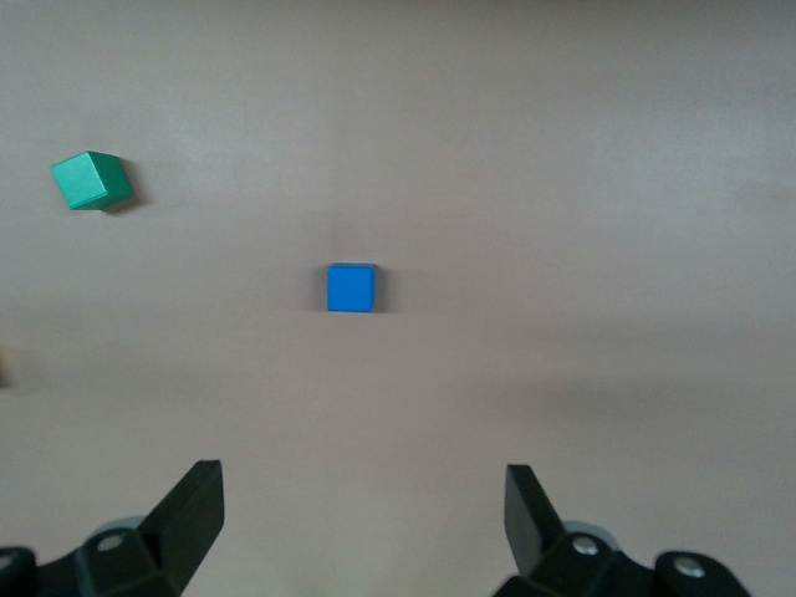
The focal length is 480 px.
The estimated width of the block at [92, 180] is 68 mm.
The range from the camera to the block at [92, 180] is 510 mm.
